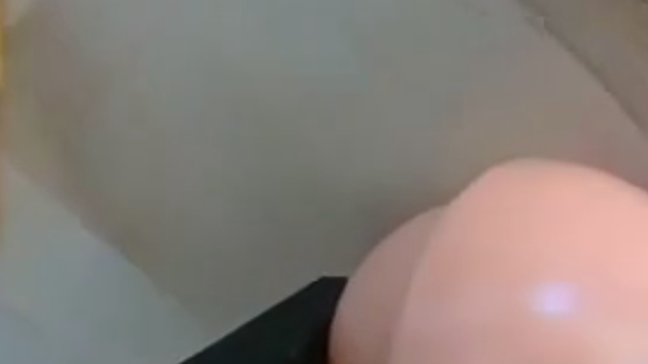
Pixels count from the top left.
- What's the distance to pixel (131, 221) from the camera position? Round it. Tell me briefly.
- The camera depth at pixel (131, 221) is 13 cm.
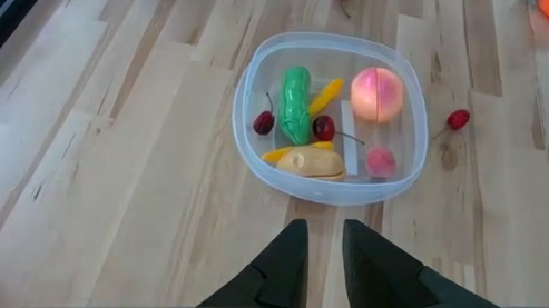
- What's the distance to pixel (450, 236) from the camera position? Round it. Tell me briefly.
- The camera depth at pixel (450, 236) is 32 cm.
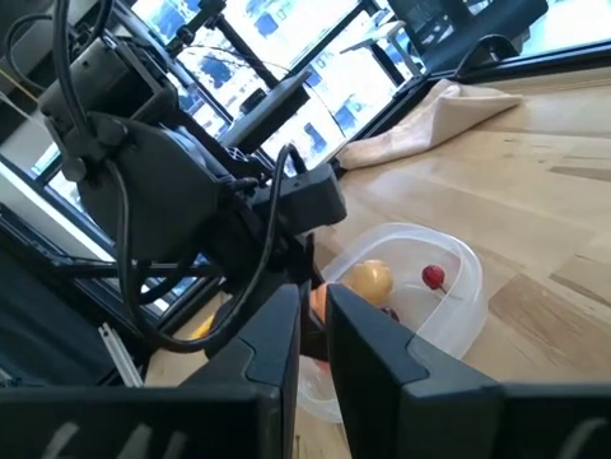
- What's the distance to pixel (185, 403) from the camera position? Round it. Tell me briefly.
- The camera depth at pixel (185, 403) is 3 cm.
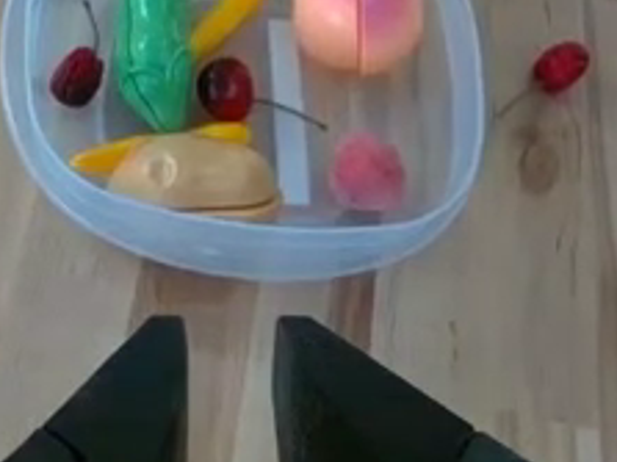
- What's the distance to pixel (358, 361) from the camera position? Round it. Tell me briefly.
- The camera depth at pixel (358, 361) is 9 cm.
